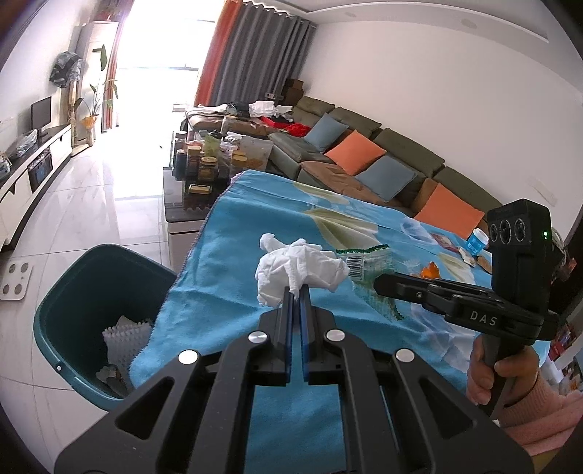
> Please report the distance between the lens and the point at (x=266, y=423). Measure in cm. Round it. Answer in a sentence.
The camera is separated from the point at (x=266, y=423) by 11 cm.
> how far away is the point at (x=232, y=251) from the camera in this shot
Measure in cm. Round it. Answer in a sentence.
In this image, the depth of the point at (x=232, y=251) is roughly 24 cm.
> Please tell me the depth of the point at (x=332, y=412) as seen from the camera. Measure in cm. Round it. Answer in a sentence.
The point at (x=332, y=412) appears at a camera distance of 14 cm.
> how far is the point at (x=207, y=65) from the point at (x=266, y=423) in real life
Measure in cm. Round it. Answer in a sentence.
The distance separating the point at (x=266, y=423) and the point at (x=207, y=65) is roughly 376 cm.
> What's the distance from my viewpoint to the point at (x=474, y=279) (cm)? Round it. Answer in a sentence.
The depth of the point at (x=474, y=279) is 40 cm.
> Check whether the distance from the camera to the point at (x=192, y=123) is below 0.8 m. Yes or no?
no
